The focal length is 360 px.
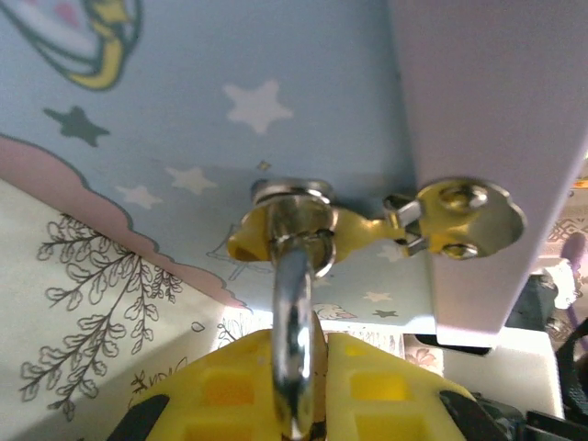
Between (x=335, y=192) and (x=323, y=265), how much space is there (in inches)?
0.48

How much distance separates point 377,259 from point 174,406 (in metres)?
0.044

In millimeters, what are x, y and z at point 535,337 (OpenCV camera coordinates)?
(101, 50, 151)

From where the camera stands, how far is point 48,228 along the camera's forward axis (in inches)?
2.39

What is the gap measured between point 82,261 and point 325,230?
4.7cm

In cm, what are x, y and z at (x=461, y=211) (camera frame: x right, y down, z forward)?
(2.0, -0.1, 4.4)

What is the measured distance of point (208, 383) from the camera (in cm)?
6.9

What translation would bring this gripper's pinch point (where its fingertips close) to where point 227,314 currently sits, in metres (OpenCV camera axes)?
(-0.023, -0.006, 0.015)

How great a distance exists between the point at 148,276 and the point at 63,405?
1.12 inches

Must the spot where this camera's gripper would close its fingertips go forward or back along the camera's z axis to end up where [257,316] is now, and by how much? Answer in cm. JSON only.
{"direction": "forward", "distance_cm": 3.0}

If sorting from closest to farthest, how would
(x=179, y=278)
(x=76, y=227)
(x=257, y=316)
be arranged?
(x=76, y=227)
(x=179, y=278)
(x=257, y=316)

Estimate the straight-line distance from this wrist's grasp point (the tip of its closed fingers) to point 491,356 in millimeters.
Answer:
109

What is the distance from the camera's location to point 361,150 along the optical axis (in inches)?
1.60

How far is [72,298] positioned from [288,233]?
0.143 ft

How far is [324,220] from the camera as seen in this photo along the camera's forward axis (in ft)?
0.161

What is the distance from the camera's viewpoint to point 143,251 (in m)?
0.075

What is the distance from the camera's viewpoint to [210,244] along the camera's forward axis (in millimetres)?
67

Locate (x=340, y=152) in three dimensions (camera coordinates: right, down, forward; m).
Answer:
(0.005, -0.008, 0.041)

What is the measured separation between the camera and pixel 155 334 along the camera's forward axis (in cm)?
8.2

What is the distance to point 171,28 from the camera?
31 millimetres

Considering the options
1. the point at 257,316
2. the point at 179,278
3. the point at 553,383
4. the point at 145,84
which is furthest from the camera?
the point at 553,383

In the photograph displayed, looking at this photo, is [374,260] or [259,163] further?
[374,260]

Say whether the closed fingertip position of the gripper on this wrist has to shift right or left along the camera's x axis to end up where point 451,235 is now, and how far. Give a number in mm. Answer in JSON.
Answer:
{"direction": "right", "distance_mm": 19}

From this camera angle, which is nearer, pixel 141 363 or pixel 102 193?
pixel 102 193

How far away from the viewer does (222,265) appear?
0.251 feet
